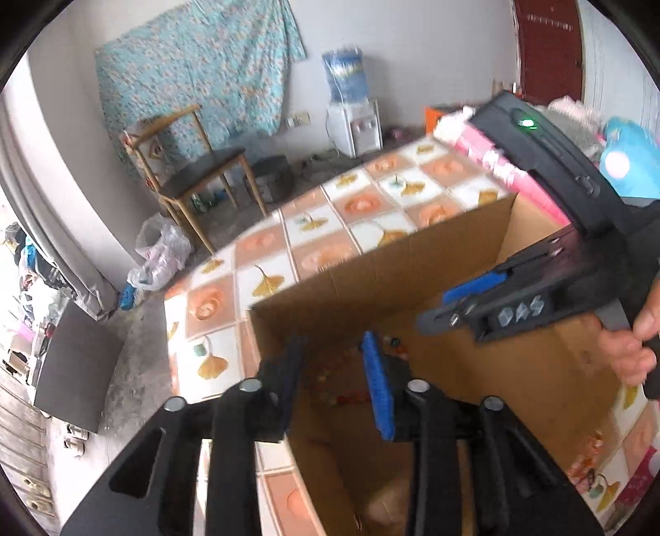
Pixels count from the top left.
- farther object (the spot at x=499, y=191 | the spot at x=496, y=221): The spot at x=499, y=191.
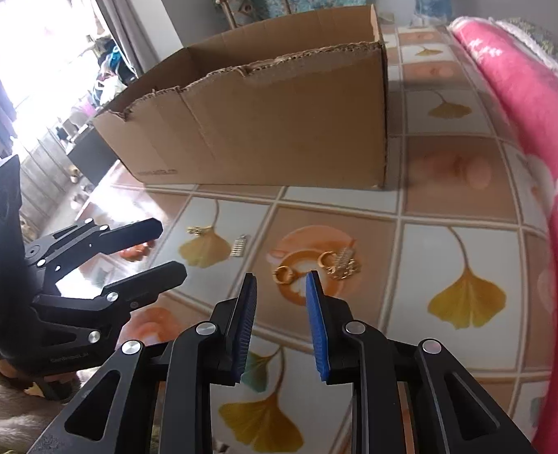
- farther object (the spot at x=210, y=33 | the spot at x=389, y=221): The spot at x=210, y=33.
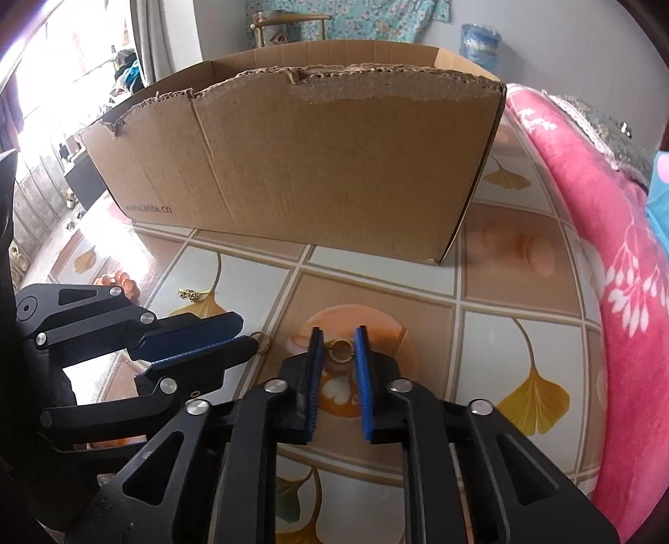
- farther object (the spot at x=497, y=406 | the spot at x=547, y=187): The spot at x=547, y=187.
